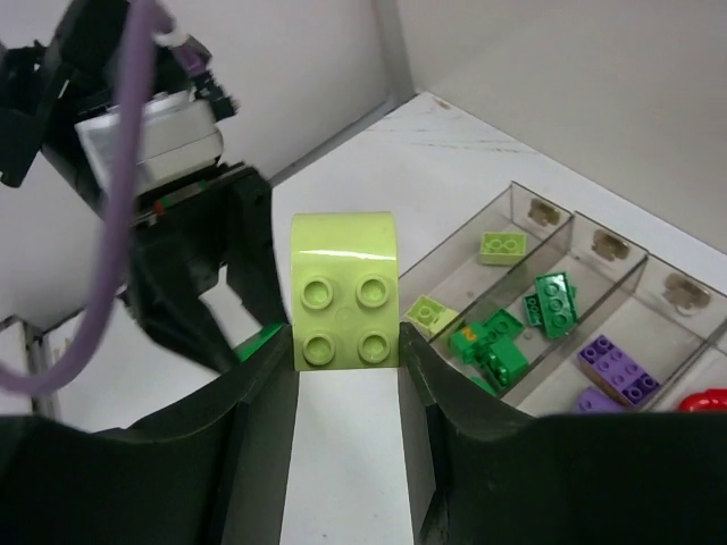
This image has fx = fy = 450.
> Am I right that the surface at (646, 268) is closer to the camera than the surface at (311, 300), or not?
No.
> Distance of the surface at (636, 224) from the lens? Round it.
About 20 inches.
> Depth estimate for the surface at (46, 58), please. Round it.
About 9 inches.
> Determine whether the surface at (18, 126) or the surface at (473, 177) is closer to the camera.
The surface at (18, 126).
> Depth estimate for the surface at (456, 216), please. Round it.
About 23 inches.
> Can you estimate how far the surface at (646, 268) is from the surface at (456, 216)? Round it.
About 9 inches.
